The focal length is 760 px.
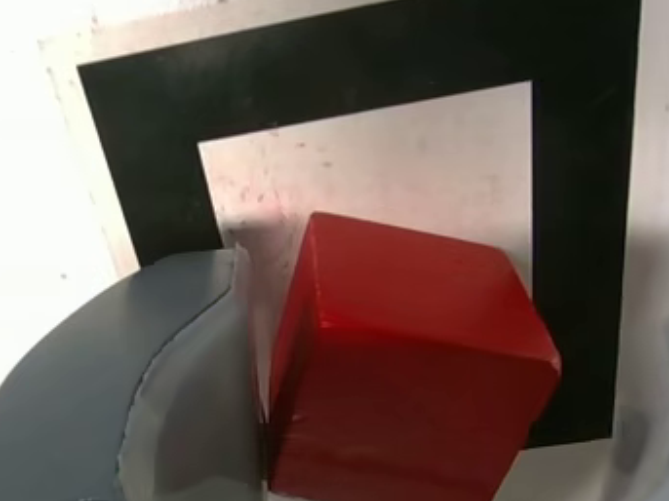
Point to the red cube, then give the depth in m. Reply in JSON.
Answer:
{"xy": [406, 369], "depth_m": 0.122}

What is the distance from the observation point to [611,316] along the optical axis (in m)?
0.168

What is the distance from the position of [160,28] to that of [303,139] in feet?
0.106

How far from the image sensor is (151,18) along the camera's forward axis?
0.134 meters

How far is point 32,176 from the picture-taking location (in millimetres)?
145

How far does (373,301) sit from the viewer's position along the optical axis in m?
0.126

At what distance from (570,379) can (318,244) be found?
7.3cm

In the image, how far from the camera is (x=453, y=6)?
13.7 cm

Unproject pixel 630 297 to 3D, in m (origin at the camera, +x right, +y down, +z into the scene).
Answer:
(0.061, 0.010, 0.166)

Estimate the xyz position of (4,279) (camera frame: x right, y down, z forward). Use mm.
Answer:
(-70, 6, 155)

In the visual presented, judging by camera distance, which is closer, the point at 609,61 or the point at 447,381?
the point at 447,381

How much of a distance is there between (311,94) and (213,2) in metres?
0.023

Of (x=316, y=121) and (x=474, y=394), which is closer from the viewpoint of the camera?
(x=474, y=394)

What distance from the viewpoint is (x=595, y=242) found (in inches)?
6.29

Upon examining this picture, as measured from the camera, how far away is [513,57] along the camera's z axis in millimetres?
142

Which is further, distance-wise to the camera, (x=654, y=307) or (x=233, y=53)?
(x=654, y=307)

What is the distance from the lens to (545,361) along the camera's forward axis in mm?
123
